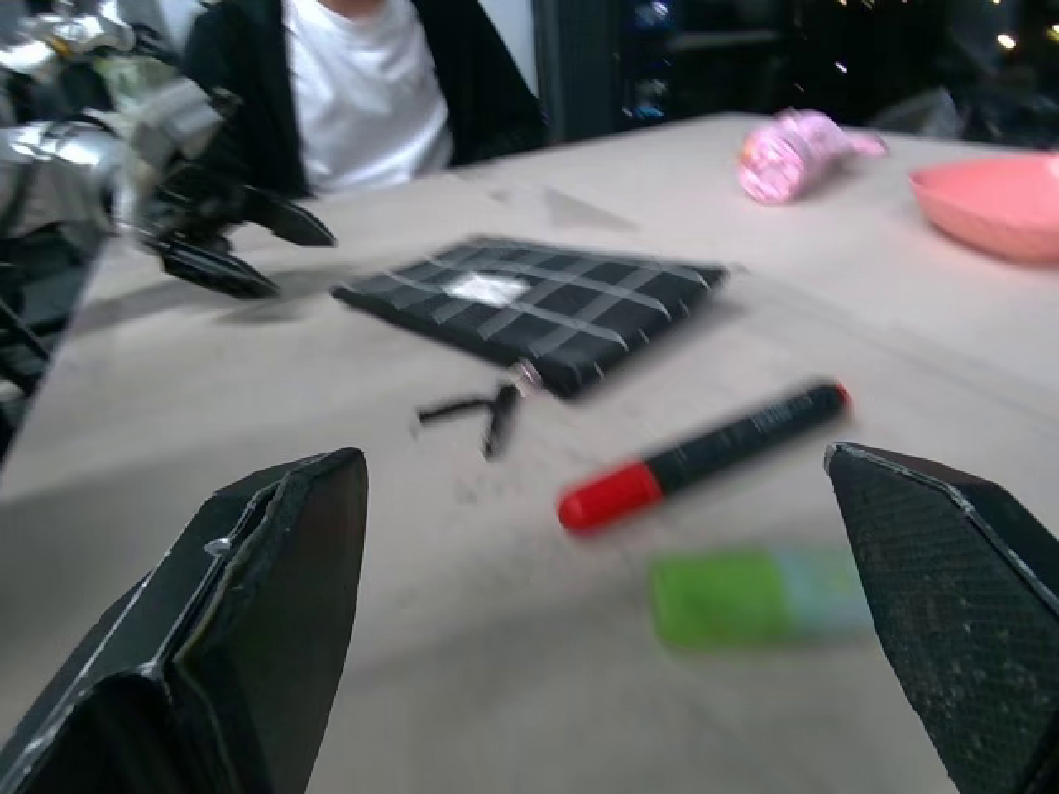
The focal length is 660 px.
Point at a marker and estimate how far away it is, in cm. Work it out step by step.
Position in the image: (704, 454)
Endpoints: (694, 435), (712, 476)
Size in the image = sqrt((712 - 694)^2 + (476 - 435)^2) = 45 px
Physical size: about 1.5 cm
Distance = focal length * physical size / size in the image = 660 * 1.5 / 45 = 22.0 cm
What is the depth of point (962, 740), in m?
0.069
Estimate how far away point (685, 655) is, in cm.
17.1
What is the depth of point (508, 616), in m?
0.191
